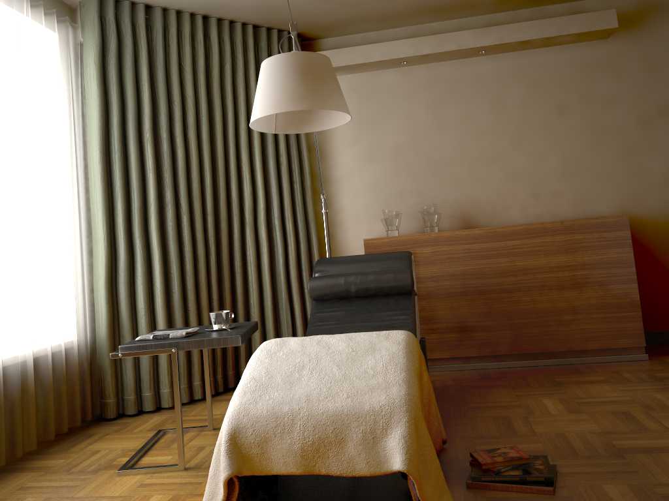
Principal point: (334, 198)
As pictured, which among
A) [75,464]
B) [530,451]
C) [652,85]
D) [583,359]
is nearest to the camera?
[530,451]

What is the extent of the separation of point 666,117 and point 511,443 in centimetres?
281

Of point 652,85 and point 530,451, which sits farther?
point 652,85

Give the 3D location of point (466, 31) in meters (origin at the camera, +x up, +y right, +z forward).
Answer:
(1.18, 0.93, 4.06)

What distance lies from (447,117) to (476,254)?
3.61 feet

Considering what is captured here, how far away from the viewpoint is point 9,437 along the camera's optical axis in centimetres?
259

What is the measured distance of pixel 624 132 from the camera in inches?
160

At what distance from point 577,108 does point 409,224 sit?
145 centimetres

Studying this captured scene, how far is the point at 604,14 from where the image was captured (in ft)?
12.8

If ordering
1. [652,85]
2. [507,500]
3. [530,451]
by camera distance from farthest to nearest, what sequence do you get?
[652,85] → [530,451] → [507,500]

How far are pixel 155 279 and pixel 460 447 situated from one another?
1985 mm

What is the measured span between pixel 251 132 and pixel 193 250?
919mm

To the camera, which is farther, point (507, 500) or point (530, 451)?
point (530, 451)

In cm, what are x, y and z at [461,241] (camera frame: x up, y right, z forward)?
(-28, 83, 376)

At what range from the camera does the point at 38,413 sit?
9.22 ft

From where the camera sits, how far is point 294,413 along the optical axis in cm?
177

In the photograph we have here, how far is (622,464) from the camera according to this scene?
2.03m

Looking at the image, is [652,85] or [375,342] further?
[652,85]

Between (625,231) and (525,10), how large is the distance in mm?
1758

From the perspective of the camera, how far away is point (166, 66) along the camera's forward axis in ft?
12.1

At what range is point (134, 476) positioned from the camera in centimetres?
233

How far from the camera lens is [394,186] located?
4299mm

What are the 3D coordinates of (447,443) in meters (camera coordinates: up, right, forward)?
(-1.02, 0.47, 2.40)
